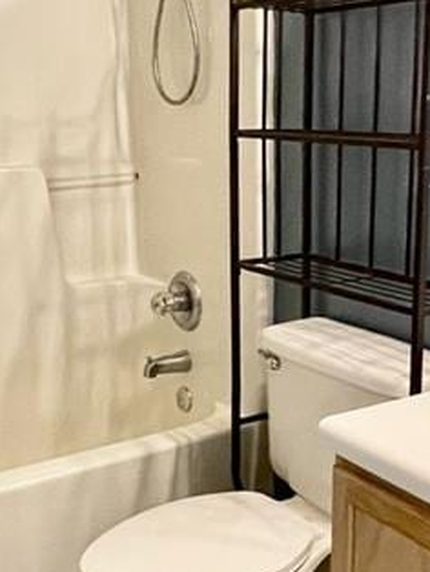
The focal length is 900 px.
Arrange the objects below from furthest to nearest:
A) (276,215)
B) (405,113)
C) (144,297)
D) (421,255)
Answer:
1. (144,297)
2. (276,215)
3. (405,113)
4. (421,255)

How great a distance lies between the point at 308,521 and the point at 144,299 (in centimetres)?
107

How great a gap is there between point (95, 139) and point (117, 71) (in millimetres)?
216

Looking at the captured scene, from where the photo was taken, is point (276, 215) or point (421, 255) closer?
point (421, 255)

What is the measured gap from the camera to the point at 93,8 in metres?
2.67

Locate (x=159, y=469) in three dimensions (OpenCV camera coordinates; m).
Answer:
(-0.13, 0.45, 2.22)

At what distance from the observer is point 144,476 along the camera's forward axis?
2205mm

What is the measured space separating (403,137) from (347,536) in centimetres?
66

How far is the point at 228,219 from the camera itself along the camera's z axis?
230 centimetres

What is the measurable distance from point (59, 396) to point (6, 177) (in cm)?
63

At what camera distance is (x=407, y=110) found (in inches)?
70.2

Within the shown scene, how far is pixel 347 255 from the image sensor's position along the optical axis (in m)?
2.01

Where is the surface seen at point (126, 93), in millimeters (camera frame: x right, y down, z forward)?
(-267, -586, 2754)

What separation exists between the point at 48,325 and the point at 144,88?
749 millimetres

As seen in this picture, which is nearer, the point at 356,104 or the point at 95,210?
the point at 356,104

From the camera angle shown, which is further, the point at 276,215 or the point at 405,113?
the point at 276,215

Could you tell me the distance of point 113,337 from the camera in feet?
8.81

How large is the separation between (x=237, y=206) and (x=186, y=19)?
626mm

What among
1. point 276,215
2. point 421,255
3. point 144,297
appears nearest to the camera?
point 421,255

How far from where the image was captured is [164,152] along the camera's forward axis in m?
2.59

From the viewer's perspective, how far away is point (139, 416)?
2680 mm

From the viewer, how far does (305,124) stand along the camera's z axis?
2.04 m

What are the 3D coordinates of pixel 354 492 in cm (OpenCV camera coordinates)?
(19, 28, 123)
